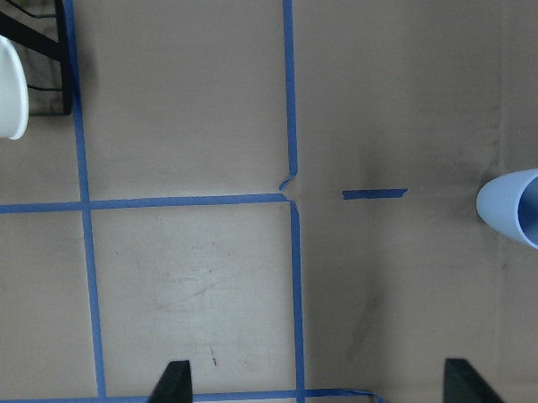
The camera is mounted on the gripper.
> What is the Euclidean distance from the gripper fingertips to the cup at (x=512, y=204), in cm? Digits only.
30.3
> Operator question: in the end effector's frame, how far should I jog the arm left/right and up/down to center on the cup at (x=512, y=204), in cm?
right by 19.6, up by 4.4
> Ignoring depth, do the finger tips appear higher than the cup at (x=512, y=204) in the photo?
no
